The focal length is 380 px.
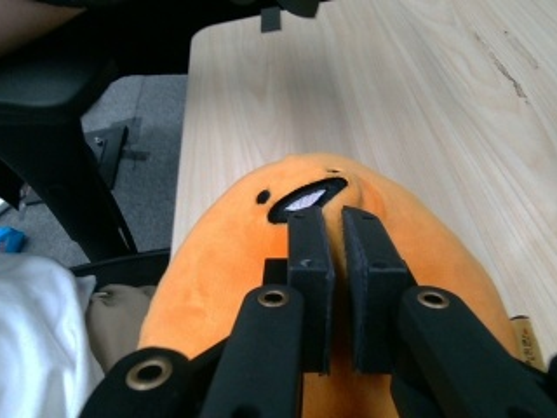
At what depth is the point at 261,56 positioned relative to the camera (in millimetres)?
363

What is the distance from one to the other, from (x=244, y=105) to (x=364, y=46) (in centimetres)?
12.6

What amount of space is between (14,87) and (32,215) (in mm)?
1132

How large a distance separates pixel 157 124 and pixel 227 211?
4.620ft

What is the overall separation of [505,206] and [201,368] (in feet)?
0.73

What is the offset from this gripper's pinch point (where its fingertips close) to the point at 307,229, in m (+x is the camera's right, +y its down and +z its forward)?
(-0.006, -0.004, -0.020)

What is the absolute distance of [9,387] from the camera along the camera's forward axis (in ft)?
0.81

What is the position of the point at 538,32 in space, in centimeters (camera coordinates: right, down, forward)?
(22.3, -15.2, 31.4)

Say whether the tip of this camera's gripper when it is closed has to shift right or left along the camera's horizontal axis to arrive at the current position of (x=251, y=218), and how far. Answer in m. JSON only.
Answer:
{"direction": "left", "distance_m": 0.021}

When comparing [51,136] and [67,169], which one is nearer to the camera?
[51,136]

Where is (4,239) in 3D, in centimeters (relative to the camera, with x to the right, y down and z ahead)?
(-79.9, 8.9, 112.2)

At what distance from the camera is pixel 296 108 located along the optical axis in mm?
310

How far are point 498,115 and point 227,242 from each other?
0.25 metres

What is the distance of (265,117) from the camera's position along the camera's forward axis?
30.9cm

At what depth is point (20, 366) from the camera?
258mm

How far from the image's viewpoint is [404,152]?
262 mm

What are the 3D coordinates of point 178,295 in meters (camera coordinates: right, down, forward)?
(-0.026, 0.023, 0.100)

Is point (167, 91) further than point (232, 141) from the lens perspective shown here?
Yes

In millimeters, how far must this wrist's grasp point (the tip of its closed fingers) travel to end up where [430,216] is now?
41

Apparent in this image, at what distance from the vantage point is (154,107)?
4.894ft

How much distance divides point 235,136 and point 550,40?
273 millimetres

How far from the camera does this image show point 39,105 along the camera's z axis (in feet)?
0.93

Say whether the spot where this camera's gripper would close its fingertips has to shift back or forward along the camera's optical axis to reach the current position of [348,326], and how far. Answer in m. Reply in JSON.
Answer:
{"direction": "back", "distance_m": 0.026}

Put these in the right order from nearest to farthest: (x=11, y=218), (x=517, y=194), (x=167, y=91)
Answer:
(x=517, y=194) < (x=11, y=218) < (x=167, y=91)

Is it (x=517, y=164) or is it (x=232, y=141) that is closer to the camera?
(x=517, y=164)

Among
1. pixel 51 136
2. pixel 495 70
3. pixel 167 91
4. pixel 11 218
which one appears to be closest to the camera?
pixel 495 70

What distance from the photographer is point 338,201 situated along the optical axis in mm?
115
